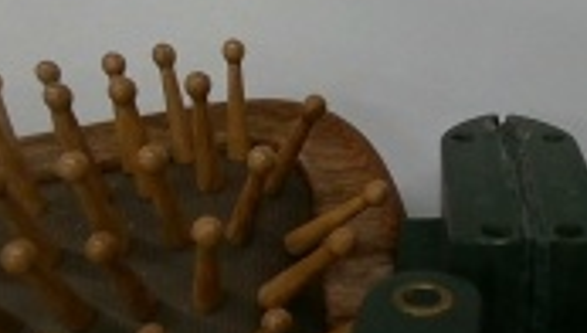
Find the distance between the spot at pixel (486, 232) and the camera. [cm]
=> 7.3 centimeters
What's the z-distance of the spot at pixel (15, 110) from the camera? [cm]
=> 13.9 centimeters
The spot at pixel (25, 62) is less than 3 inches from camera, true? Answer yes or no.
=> no
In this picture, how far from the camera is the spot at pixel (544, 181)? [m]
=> 0.079 meters
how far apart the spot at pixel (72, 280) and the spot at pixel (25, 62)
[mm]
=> 63 millimeters
